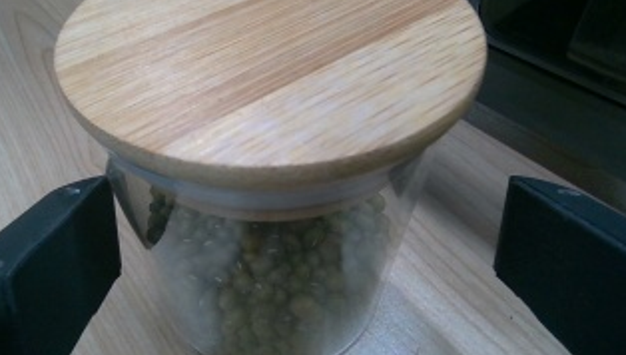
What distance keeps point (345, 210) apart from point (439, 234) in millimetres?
112

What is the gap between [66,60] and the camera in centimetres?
7.6

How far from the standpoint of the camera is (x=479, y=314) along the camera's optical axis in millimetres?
158

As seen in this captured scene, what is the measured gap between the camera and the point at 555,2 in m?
0.139

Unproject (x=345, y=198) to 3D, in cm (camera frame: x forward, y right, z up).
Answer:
(7.4, 0.5, -0.3)

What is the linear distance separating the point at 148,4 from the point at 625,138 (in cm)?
14.8

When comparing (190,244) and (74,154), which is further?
(74,154)

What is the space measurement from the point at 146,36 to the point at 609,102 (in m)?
0.139

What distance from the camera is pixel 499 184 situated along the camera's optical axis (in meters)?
0.198

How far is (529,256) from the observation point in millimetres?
90

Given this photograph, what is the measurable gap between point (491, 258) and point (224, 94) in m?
0.138

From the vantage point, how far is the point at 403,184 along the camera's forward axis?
81 mm

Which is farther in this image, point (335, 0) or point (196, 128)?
point (335, 0)

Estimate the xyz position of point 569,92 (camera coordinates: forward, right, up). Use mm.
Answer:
(151, 84, 28)

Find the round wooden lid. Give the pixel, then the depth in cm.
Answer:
(268, 156), 6.2 cm

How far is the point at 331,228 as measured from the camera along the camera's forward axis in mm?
81

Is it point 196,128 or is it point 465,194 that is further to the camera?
point 465,194

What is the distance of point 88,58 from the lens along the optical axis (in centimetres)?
7.6
